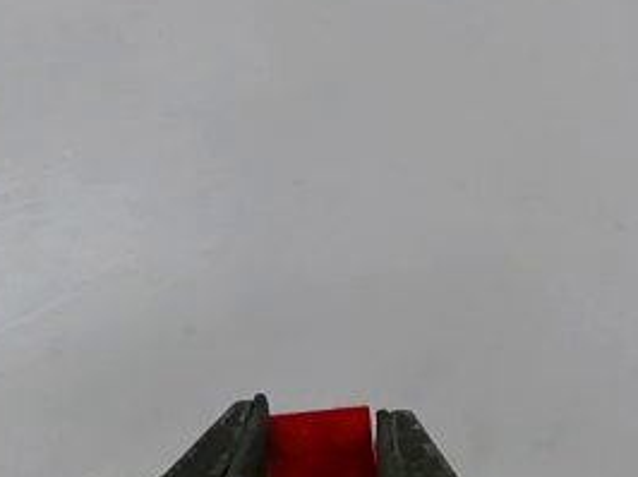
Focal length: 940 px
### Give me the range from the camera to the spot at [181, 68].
43.5cm

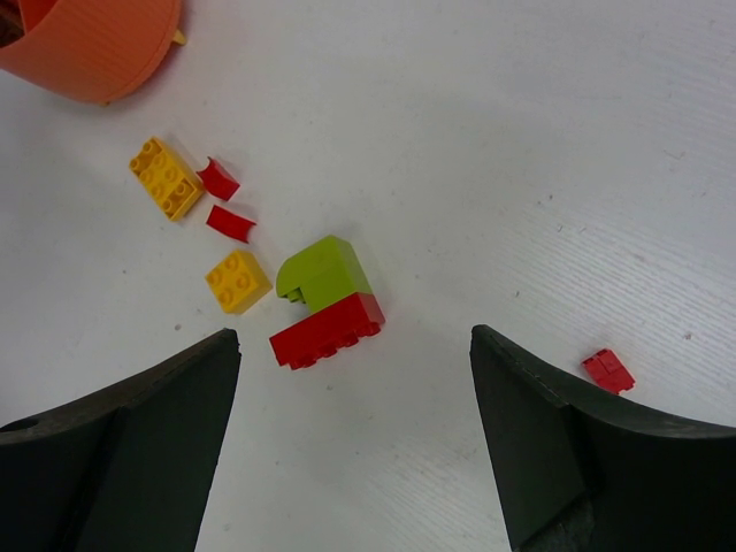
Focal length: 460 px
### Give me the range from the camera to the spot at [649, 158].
24.5cm

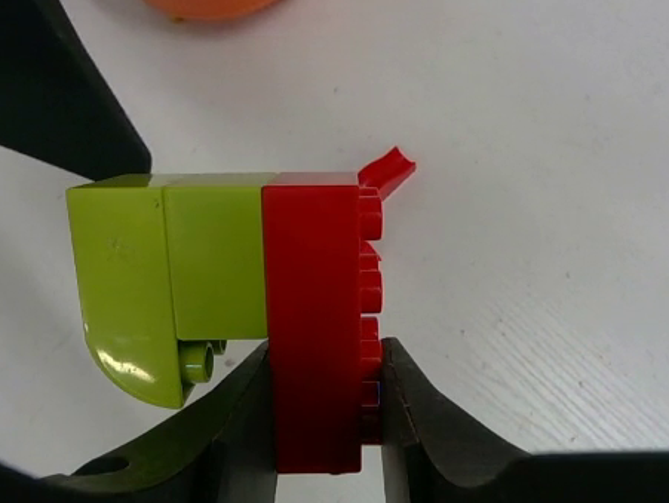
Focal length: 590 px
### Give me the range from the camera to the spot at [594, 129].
32.8cm

